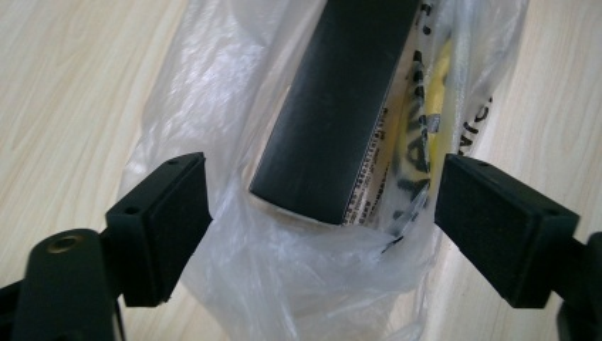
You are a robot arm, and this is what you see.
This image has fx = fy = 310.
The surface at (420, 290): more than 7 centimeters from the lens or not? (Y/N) Y
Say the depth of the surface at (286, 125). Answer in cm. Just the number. 15.5
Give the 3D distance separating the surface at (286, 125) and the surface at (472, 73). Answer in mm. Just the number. 113
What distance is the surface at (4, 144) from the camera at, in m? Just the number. 0.231
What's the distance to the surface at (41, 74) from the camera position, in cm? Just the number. 24.1
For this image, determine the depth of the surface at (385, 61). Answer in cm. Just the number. 16.0
